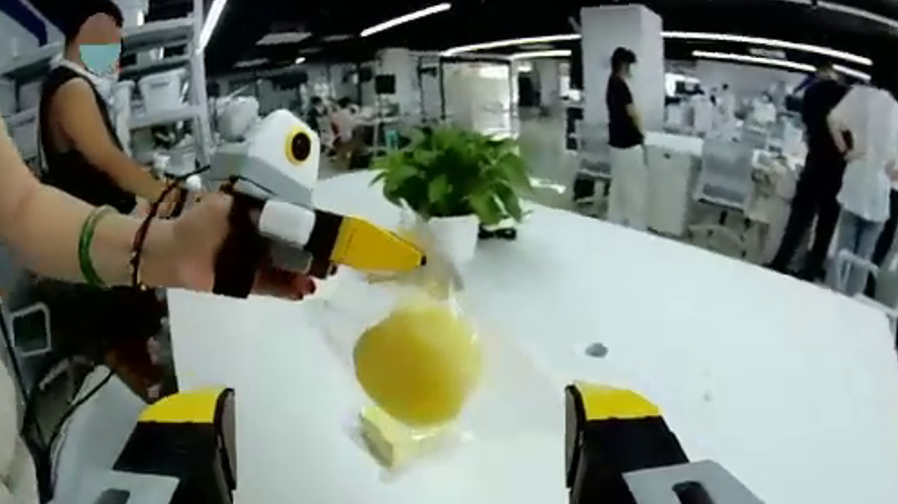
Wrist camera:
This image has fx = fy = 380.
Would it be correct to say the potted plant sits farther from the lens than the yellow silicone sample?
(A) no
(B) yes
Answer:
(B)
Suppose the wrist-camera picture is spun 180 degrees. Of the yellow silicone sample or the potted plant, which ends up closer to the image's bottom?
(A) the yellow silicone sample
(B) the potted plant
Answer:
(B)
